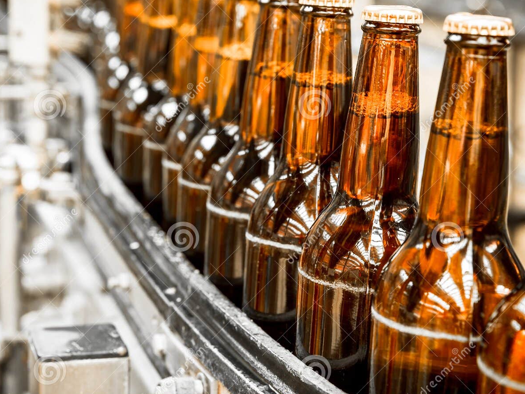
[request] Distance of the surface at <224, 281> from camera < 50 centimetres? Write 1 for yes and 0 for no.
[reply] 0
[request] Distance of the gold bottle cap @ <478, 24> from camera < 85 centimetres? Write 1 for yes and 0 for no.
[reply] 1
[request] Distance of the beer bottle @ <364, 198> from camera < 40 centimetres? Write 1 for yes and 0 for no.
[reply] 0
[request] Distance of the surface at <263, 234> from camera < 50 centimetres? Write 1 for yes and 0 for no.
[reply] 0
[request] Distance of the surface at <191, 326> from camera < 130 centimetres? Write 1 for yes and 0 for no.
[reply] 1
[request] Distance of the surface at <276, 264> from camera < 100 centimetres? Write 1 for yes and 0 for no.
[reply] 1
